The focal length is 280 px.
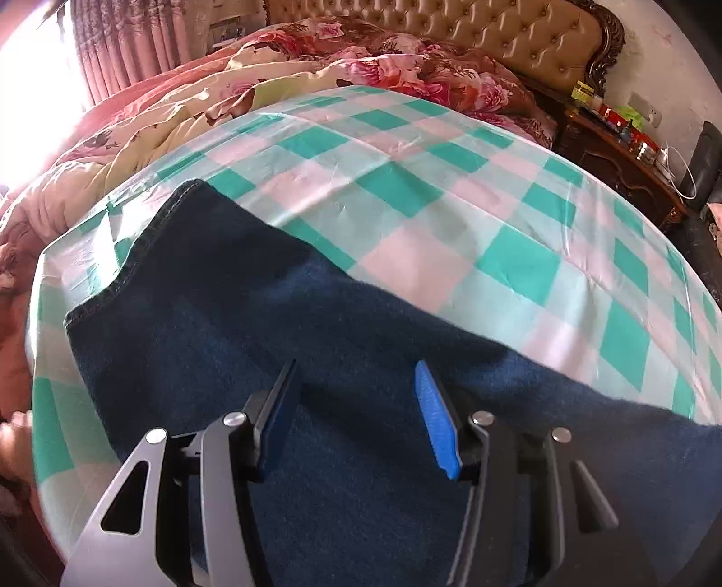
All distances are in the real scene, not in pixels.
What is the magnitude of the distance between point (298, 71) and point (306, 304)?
2.018 ft

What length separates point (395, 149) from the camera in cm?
25.2

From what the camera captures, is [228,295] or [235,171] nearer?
[228,295]

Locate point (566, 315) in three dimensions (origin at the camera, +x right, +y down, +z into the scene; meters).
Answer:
(0.139, 0.012, 0.150)

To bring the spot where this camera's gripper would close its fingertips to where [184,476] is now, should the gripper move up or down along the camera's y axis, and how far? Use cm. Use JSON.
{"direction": "down", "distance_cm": 1.9}

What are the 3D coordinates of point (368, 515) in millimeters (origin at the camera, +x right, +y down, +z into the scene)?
(3, 96, 94)

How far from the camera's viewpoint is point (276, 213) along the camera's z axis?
18.9cm

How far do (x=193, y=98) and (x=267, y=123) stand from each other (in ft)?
0.899

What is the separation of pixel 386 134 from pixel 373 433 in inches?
11.37

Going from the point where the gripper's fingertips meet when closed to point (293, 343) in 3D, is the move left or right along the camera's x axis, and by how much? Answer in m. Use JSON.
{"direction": "left", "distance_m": 0.032}

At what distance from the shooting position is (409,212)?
0.199m

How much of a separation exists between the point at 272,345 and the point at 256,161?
0.193 metres

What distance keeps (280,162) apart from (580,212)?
31.0cm

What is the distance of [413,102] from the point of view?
0.354 meters

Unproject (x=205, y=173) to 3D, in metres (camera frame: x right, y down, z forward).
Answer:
(-0.153, -0.121, 0.224)

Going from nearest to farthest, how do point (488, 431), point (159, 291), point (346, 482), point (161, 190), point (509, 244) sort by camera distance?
point (488, 431) → point (346, 482) → point (159, 291) → point (509, 244) → point (161, 190)

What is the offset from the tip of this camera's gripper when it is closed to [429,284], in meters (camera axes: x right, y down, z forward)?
(0.042, -0.042, 0.034)

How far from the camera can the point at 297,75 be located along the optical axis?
388 millimetres

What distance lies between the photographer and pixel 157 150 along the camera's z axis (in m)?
0.315

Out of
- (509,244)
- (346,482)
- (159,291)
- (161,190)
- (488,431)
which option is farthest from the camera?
(161,190)

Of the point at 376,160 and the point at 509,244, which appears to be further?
the point at 376,160

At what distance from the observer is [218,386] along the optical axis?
0.379ft

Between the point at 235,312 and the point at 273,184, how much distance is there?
0.126 m

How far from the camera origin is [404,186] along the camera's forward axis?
21.6cm

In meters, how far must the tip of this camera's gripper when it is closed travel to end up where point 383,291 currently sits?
0.040

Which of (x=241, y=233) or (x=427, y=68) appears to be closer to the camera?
(x=241, y=233)

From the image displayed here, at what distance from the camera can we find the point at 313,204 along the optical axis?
0.643 ft
